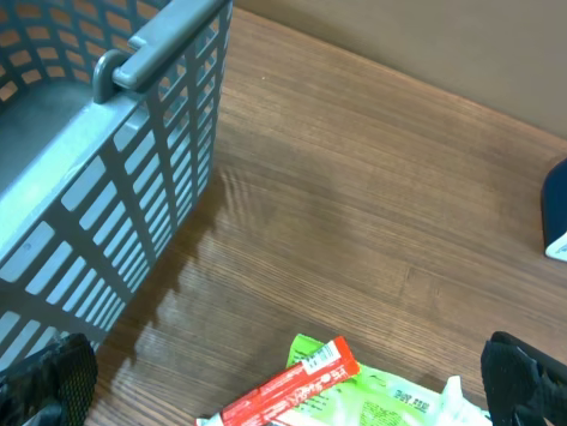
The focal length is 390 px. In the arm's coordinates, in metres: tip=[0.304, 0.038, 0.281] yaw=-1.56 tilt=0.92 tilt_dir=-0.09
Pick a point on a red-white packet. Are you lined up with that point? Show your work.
Red-white packet: pixel (329, 366)
Spot straight below the gripper: (249, 393)
Error right in the picture ~ 0.067 m
Error up in the picture ~ 0.022 m
Picture right, in the arm's axes = (cos(yaw), sin(yaw)) = (cos(-1.56), sin(-1.56)) = (0.011, -1.000)
Picture up, in the arm's axes = (-sin(yaw), cos(yaw)) = (1.000, 0.011)
Move = error right * picture right + error up * picture up = 0.067 * (0.011, -1.000) + 0.022 * (1.000, 0.011) = (0.023, -0.067) m
Goal = tip + move = (0.304, 0.038) + (0.023, -0.067) = (0.327, -0.029) m
Distance to move = sqrt(0.023**2 + (-0.067)**2) = 0.071 m
Lined up (within 0.02 m)? 0.071 >= 0.02, so no
